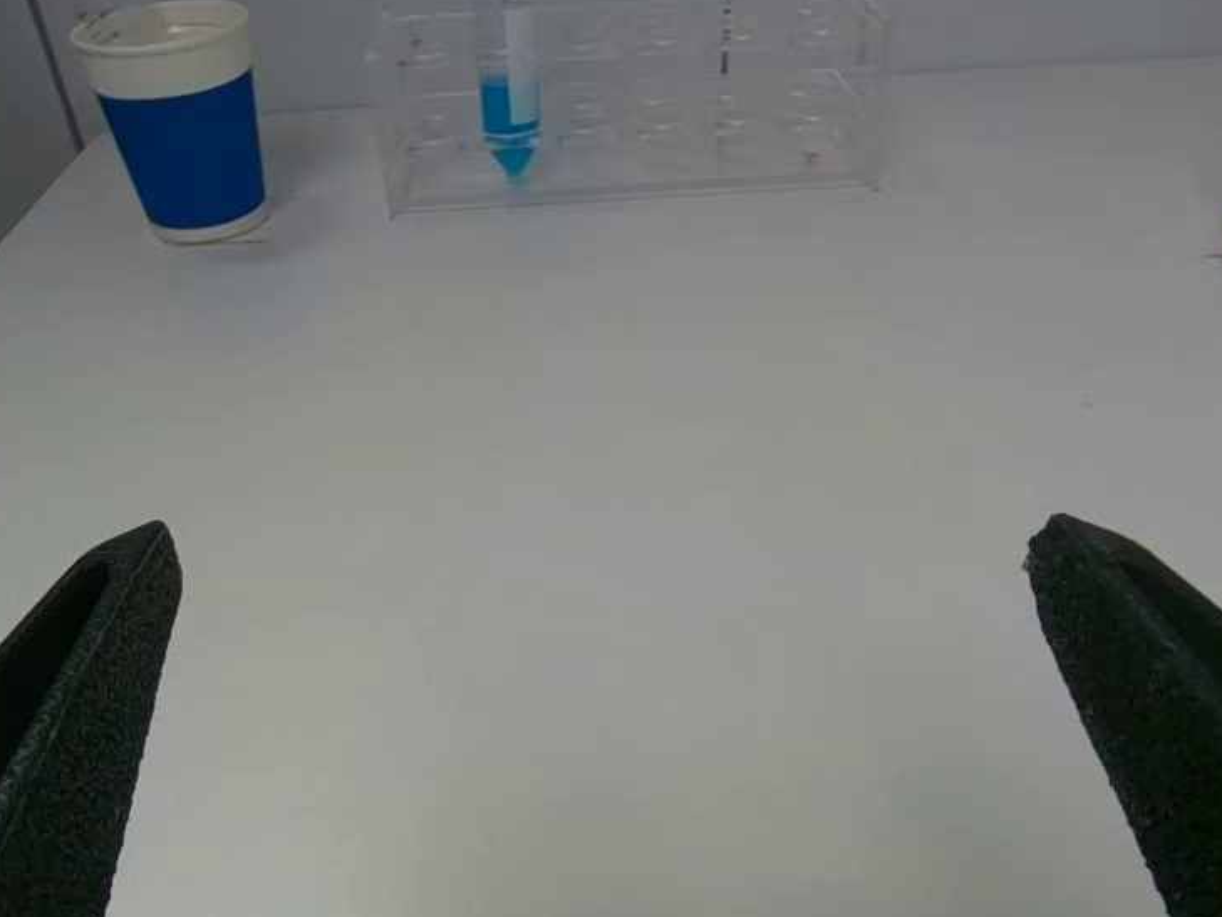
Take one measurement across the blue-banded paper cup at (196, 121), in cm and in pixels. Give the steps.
Physical size ~ 6.5 cm
Edges: (110, 130), (255, 115)
Size in pixels = sqrt((255 - 110)**2 + (130 - 115)**2) = 146 px
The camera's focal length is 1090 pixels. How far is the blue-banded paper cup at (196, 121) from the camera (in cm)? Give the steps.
Distance from the camera = focal length * physical size / size in pixels = 1090 * 6.5 / 146 = 48.5 cm
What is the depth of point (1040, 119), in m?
0.564
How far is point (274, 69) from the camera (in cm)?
67.0
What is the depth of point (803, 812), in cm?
24.9
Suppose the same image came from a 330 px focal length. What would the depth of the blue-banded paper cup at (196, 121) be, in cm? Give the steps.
Distance from the camera = focal length * physical size / size in pixels = 330 * 6.5 / 146 = 14.7 cm
